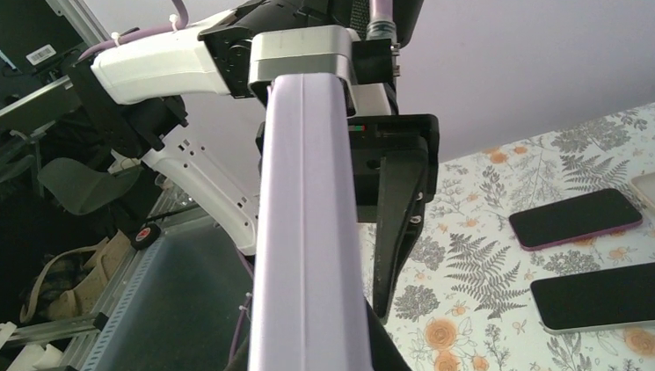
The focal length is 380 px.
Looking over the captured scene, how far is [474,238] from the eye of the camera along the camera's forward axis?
58.3 centimetres

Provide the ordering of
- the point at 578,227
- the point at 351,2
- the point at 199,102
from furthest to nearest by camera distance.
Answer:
the point at 199,102
the point at 578,227
the point at 351,2

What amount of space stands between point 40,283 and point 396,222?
1391 millimetres

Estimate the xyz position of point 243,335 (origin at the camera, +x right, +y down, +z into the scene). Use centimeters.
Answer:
(-13.6, 24.3, 61.1)

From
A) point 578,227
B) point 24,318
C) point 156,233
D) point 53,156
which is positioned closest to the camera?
point 578,227

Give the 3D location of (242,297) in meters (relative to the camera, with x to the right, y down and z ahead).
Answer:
(-0.155, 0.203, 0.680)

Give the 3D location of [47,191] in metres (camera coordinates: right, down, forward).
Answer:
(-1.441, 0.030, 1.880)

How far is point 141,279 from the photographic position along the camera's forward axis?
855 millimetres

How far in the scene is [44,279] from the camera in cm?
117.9

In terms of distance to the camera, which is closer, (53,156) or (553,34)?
(553,34)

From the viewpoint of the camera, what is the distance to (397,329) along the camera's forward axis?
0.522 metres

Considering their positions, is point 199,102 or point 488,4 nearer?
point 488,4

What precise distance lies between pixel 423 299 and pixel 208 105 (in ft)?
1.814

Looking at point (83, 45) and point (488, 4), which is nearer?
point (488, 4)

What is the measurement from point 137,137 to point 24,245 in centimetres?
119.7

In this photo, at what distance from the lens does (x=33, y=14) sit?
72.7cm

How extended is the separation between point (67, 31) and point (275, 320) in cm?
96.0

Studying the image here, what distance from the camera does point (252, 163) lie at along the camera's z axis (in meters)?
0.857

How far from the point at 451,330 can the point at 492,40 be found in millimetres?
482

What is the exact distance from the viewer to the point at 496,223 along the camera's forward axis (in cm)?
58.8

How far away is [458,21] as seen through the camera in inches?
25.08

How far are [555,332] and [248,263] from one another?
0.394 m

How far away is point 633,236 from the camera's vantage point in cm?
48.9
